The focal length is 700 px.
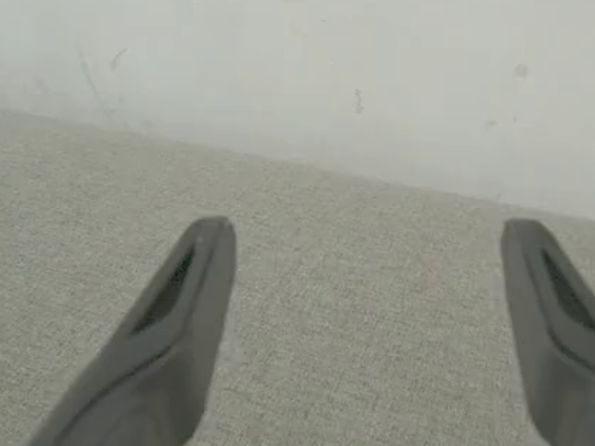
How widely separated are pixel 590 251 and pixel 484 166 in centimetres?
17.9

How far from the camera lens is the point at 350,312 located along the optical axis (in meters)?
0.33

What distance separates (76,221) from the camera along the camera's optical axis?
1.300ft

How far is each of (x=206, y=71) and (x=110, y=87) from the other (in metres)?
0.11

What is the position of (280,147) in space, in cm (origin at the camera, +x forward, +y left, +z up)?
(62.2, 1.4, 6.7)

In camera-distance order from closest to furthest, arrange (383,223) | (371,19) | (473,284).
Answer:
(473,284), (383,223), (371,19)

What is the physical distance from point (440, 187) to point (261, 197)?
0.21 metres

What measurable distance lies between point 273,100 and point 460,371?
1.161 ft

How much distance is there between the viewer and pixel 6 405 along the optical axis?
28.7cm

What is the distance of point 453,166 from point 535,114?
0.08 meters

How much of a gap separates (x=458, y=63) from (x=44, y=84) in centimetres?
40.9

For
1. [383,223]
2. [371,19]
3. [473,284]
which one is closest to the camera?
[473,284]

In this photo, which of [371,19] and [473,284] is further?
[371,19]

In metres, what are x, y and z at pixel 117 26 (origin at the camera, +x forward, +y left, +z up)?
(0.620, 0.157, 0.172)

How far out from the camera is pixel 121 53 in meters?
0.64

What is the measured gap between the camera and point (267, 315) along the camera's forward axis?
328mm

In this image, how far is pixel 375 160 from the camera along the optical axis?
23.26 inches

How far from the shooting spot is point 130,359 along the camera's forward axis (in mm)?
87

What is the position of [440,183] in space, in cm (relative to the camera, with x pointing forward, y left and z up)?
(57.7, -11.9, 3.2)

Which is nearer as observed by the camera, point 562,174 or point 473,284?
point 473,284

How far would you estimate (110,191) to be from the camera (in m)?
0.43

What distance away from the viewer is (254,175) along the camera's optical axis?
1.482 ft

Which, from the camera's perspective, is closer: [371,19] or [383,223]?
[383,223]
